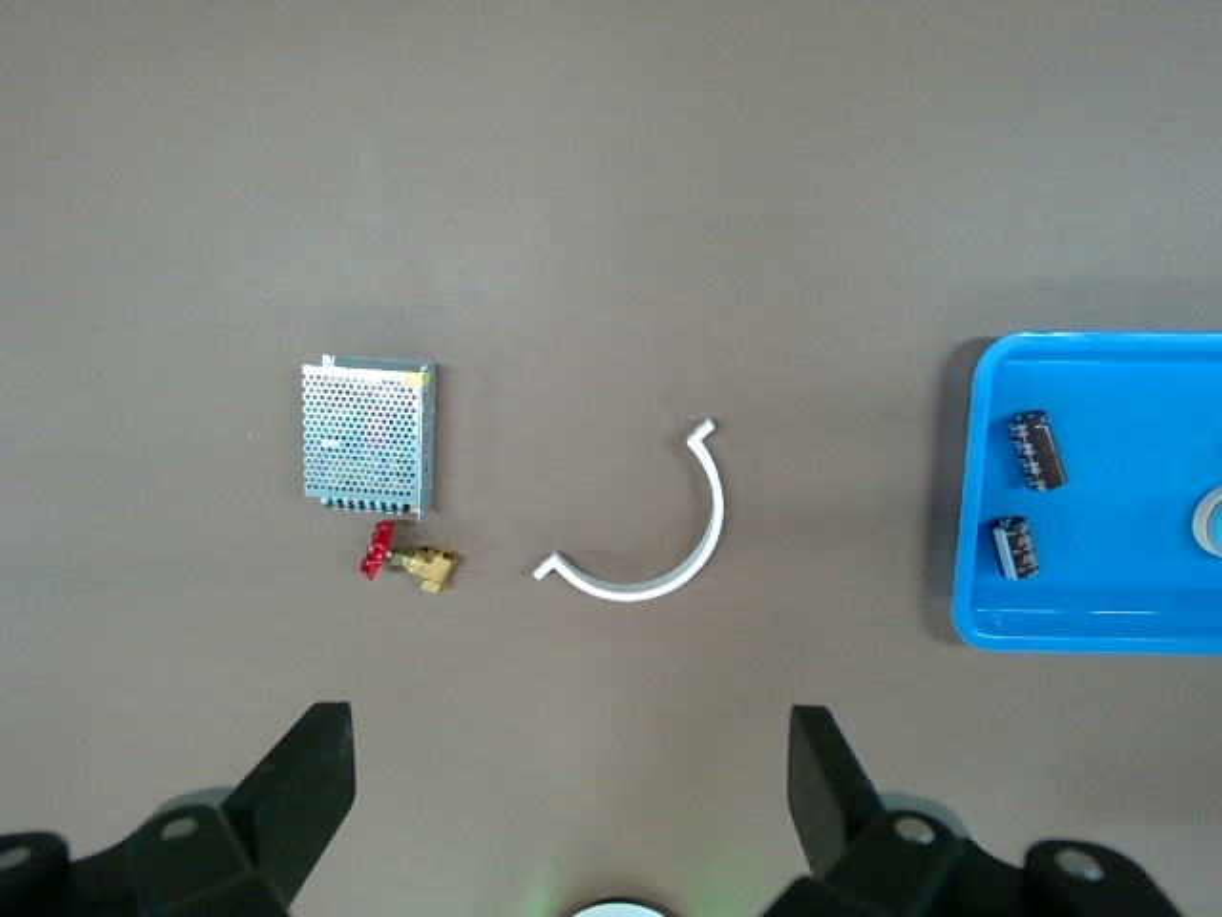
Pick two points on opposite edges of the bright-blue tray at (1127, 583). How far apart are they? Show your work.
Physical size ~ 26.6 cm
Opposite edges: (1087, 333), (1087, 652)
Size in the image = 652 - 333 = 319 px
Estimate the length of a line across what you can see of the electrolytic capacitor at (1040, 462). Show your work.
Physical size ~ 6.5 cm
Opposite edges: (1024, 413), (1049, 489)
Size in the image = sqrt((1049 - 1024)**2 + (489 - 413)**2) = 80 px
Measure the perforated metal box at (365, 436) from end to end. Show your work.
Physical size ~ 12.5 cm
Opposite edges: (363, 511), (369, 360)
Size in the image = sqrt((369 - 363)**2 + (511 - 360)**2) = 151 px
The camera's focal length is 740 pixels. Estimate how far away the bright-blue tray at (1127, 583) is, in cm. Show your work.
Depth = focal length * physical size / size in the image = 740 * 26.6 / 319 = 61.7 cm
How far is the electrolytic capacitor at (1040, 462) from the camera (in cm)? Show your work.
Depth = focal length * physical size / size in the image = 740 * 6.5 / 80 = 60.1 cm
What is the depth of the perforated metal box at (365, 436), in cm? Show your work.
Depth = focal length * physical size / size in the image = 740 * 12.5 / 151 = 61.3 cm
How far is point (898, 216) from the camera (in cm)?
58.5
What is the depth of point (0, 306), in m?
0.631
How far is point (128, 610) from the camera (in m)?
0.681
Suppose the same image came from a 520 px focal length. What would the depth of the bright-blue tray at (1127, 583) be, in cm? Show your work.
Depth = focal length * physical size / size in the image = 520 * 26.6 / 319 = 43.4 cm
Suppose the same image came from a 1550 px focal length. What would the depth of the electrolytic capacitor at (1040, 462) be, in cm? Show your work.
Depth = focal length * physical size / size in the image = 1550 * 6.5 / 80 = 125.9 cm
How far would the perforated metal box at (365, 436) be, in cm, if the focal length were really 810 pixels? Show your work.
Depth = focal length * physical size / size in the image = 810 * 12.5 / 151 = 67.1 cm
